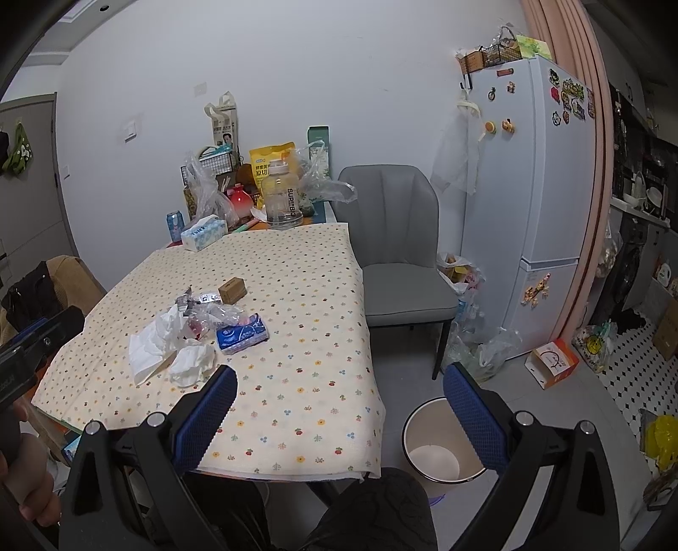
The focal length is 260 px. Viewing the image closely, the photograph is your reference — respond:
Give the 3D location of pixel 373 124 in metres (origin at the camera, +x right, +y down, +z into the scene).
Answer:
(0.164, -0.787, 1.044)

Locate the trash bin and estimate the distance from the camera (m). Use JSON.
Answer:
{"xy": [424, 424], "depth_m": 0.631}

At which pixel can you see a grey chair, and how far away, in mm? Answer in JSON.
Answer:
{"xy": [398, 254], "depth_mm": 1211}

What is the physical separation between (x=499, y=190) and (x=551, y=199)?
0.872 ft

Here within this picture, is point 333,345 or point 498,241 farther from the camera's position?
point 498,241

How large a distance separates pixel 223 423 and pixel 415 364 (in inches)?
44.54

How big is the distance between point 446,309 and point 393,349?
0.505 meters

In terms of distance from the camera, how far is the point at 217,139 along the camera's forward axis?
0.952 m

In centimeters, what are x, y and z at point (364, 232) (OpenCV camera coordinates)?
(11.3, -26.6, 115.8)

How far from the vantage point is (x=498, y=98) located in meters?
0.723

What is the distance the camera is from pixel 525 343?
1.080 meters

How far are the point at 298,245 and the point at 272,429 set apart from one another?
0.513 meters

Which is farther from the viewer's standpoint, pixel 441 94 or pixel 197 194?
pixel 441 94

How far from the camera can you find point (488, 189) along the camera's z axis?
1011 millimetres

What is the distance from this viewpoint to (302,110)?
989 mm

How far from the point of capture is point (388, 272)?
1.140m

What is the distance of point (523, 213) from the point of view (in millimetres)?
822

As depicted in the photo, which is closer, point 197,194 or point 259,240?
point 259,240

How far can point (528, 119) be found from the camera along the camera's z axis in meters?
0.621
